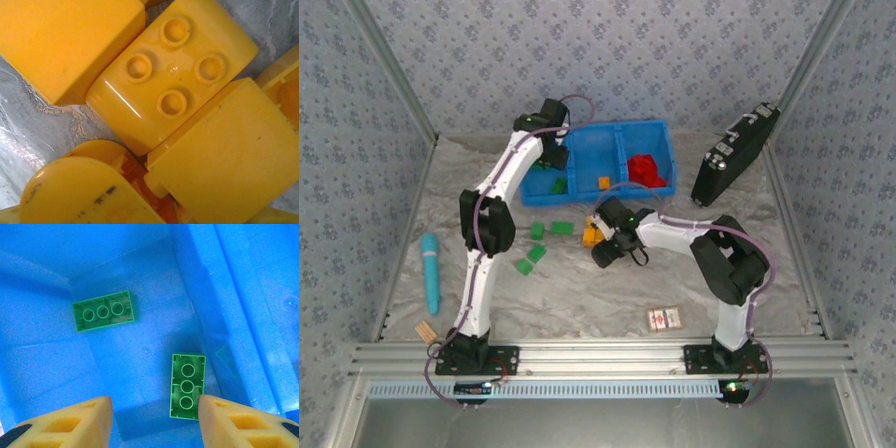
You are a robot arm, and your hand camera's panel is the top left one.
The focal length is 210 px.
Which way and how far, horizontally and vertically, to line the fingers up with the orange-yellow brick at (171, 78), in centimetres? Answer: 1.1cm to the right / 5.7cm up
